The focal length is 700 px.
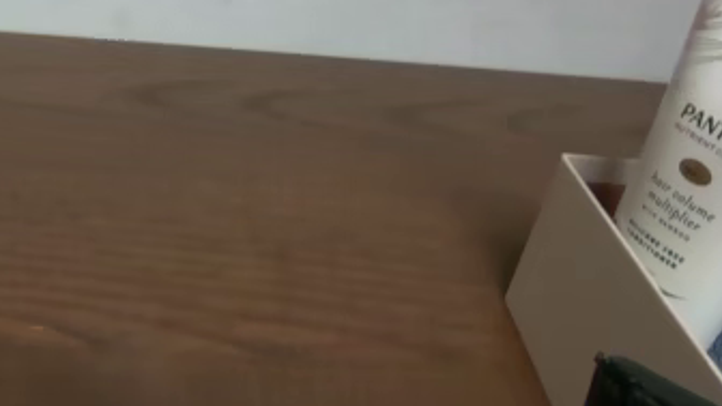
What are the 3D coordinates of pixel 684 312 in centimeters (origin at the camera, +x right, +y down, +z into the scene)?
(11.8, 4.0, 28.6)

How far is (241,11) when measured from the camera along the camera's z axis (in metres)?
0.580

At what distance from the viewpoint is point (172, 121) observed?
1.574ft

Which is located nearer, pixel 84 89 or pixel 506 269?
pixel 506 269

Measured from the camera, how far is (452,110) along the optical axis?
0.574 m

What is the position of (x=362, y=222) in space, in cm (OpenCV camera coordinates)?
(-0.1, 1.1, 42.4)

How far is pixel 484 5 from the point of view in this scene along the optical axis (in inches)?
24.45

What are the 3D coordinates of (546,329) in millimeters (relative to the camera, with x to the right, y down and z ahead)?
(83, 57, 344)

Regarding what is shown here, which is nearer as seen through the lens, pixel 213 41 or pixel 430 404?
pixel 430 404

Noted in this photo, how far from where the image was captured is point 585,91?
654 mm

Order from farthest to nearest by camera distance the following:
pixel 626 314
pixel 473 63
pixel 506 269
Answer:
pixel 473 63
pixel 506 269
pixel 626 314

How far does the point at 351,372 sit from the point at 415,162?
20.2cm

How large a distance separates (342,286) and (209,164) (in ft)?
0.433

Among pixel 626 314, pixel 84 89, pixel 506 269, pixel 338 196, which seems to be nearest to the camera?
pixel 626 314

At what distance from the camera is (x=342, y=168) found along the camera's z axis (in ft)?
1.546

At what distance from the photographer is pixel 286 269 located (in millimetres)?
375

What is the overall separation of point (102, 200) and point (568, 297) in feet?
0.821

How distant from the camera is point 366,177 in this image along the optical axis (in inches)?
18.37

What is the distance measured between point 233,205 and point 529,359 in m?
0.180

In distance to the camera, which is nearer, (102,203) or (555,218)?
(555,218)

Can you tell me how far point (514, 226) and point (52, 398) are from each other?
288 millimetres

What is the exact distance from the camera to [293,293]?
362mm

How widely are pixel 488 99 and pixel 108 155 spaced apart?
32.1cm
